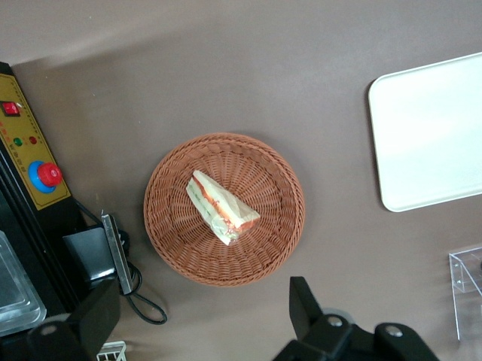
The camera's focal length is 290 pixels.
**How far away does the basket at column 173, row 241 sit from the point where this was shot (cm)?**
Approximately 57.4 cm.

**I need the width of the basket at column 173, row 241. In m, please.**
Maybe 0.294 m.

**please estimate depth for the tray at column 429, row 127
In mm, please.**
Roughly 552 mm from the viewpoint.

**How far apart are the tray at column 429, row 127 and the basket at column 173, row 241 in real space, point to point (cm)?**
Roughly 53.9 cm in a straight line.

